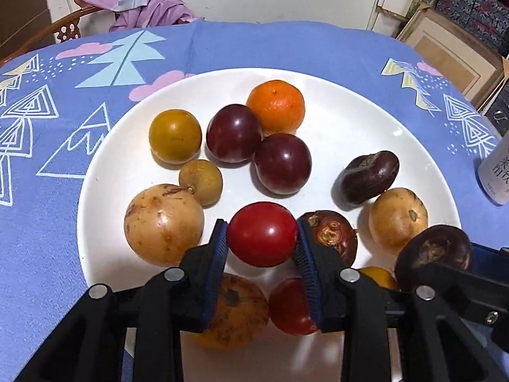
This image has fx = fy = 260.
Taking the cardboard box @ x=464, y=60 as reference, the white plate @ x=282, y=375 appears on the left side in the photo.
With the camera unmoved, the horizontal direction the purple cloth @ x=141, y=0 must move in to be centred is right.
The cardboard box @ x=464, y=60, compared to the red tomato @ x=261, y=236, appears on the right side in the image.
